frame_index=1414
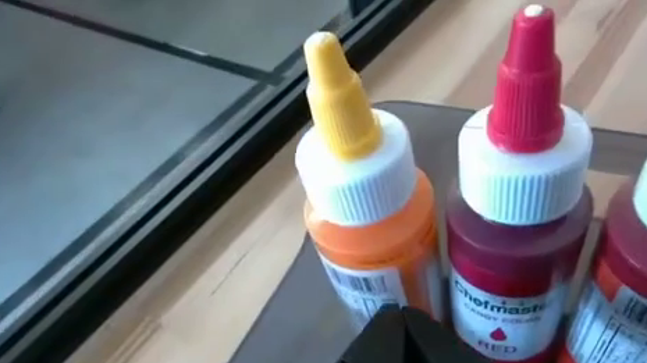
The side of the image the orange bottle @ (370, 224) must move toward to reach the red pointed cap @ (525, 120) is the right.
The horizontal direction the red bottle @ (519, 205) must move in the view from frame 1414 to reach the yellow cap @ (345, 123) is left.
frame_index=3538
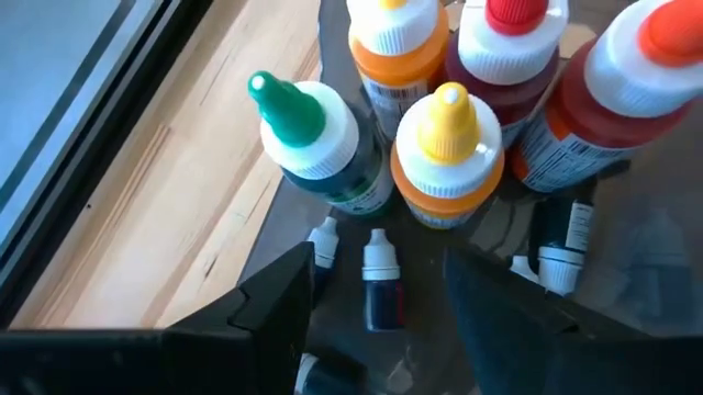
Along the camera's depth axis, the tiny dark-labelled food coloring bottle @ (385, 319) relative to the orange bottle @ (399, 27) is farther.
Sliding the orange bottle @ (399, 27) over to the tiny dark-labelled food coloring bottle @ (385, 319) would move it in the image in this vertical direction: down.
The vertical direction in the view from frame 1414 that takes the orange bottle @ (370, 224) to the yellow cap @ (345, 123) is up.
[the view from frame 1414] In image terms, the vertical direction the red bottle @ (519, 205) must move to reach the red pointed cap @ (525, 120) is up.
